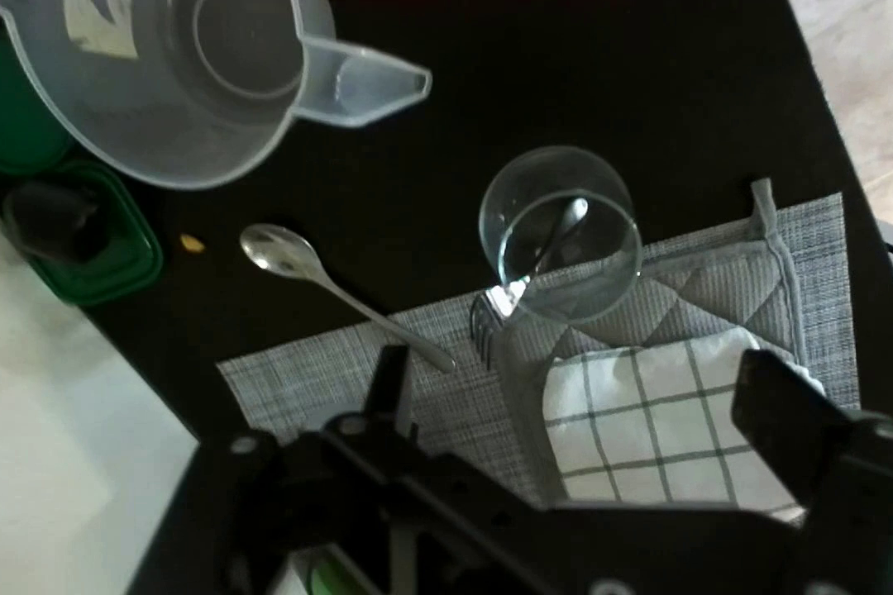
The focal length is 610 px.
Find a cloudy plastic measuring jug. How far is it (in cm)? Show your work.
Pixel: (162, 132)
Edge pixels: (39, 95), (427, 95)
Apparent size = 427 − 39 = 388 px
Actual size ≈ 18.6 cm
Depth = focal length × actual size / apparent size = 610 × 18.6 / 388 = 29.2 cm
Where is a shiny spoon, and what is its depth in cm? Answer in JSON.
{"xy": [293, 259], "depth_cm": 40.8}
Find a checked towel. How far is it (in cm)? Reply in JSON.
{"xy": [650, 422], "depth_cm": 39.2}
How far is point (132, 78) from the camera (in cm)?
32.5
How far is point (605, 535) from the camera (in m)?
0.085
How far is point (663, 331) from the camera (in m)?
0.413
